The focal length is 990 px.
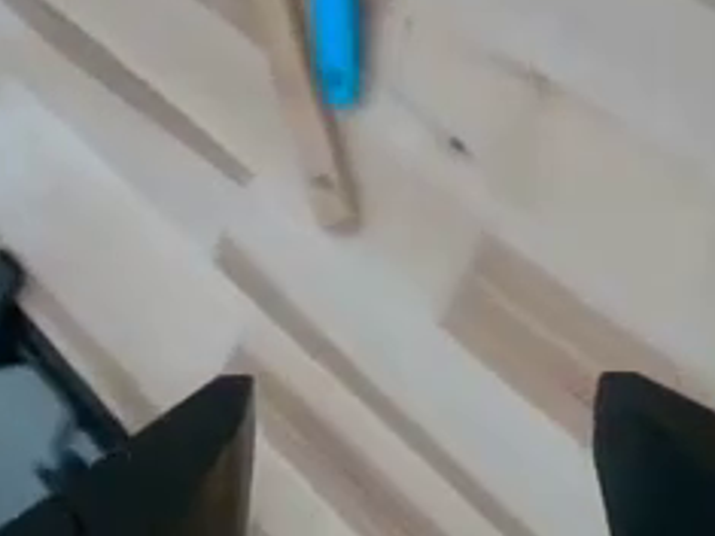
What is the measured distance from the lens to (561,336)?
0.308 metres

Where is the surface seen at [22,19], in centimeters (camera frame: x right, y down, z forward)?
(-16.5, -12.2, 47.6)

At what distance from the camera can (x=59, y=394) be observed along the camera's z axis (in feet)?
1.555

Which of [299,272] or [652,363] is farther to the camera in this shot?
[299,272]

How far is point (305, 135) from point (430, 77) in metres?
0.056

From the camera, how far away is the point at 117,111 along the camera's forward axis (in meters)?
0.435

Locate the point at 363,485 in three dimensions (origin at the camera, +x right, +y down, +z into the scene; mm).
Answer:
(2, 79, 361)

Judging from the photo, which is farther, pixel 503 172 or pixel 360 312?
pixel 360 312

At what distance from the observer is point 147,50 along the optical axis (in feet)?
1.375

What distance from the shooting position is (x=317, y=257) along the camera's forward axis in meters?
0.367

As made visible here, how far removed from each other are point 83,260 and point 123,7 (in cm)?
11.8

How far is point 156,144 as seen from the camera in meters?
0.419

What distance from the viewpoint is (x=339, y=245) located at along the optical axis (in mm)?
361

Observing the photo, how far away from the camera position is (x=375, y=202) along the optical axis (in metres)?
0.349

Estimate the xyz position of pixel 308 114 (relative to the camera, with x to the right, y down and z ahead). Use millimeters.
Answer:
(-18, -57, 361)

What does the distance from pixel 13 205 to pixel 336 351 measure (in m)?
0.217

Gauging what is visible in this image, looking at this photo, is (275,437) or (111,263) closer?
(275,437)

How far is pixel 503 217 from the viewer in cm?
31.7

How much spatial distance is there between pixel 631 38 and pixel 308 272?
0.481 feet

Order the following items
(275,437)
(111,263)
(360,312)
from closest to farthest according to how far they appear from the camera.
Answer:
(360,312), (275,437), (111,263)

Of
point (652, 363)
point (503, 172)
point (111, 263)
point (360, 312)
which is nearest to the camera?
point (652, 363)

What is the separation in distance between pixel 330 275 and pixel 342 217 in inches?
0.96

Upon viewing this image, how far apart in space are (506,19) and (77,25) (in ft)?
0.744
